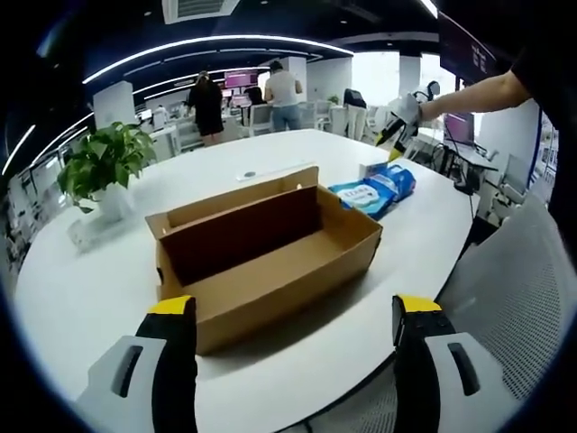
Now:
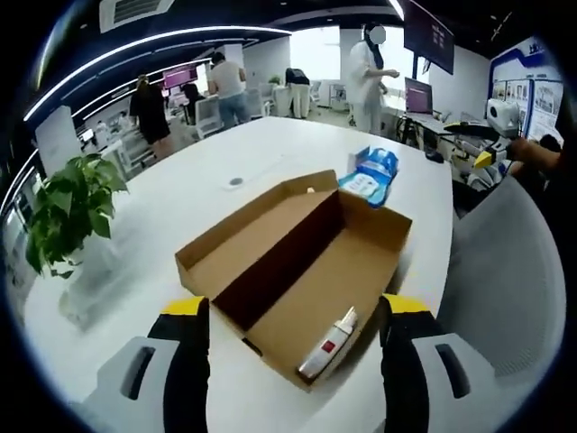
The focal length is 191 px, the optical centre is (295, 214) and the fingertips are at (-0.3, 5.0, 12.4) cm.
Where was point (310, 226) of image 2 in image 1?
[274, 211]
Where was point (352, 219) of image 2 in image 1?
[327, 220]
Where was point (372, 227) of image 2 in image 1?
[344, 231]
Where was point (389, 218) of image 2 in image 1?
[360, 221]
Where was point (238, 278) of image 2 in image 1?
[186, 229]
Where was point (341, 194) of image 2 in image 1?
[318, 191]
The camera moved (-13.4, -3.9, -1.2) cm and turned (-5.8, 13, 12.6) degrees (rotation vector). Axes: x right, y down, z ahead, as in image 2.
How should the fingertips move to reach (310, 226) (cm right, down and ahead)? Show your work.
Same point in image 1: (274, 211)
Lens distortion: small
Corrected for the turn = (274, 211) rotated by (5.8, -13, -12.6) degrees = (226, 201)
Shift in x = 226 - 310 = -84 px
Pixels from centre = 226 - 295 = -69 px
Depth = (focal length * move right - pixels from centre * move ahead) / shift = (191 * (-13.4) - (-69) * (-1.2)) / (-84) = (-2559.4 - 82.8) / (-84) = -2642.2 / (-84) = 31.5 cm
Right of the camera = (x - centre x) * depth / focal length = (310 - 295) * 31.5 / 191 = 2.5 cm
Down from the camera = (y - centre y) * depth / focal length = (226 - 214) * 31.5 / 191 = 2.0 cm
From the fingertips = (right, down, depth) - fingertips = (2.5, 2.0, 31.5) - (-0.3, 5.0, 12.4) = (2.8, -3.0, 19.1) cm
Between the fingers? no
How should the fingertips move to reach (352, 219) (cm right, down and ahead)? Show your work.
Same point in image 1: (327, 220)
Lens distortion: small
Corrected for the turn = (327, 220) rotated by (5.8, -13, -12.6) degrees = (282, 198)
Shift in x = 282 - 352 = -70 px
Pixels from centre = 282 - 295 = -13 px
Depth = (focal length * move right - pixels from centre * move ahead) / shift = (191 * (-13.4) - (-13) * (-1.2)) / (-70) = (-2559.4 - 15.6) / (-70) = -2575 / (-70) = 36.8 cm
Right of the camera ~ 11.2 cm
Down from the camera ~ 0.9 cm
From the fingertips = (right, down, depth) - fingertips = (11.2, 0.9, 36.8) - (-0.3, 5.0, 12.4) = (11.5, -4.1, 24.4) cm
Between the fingers? no
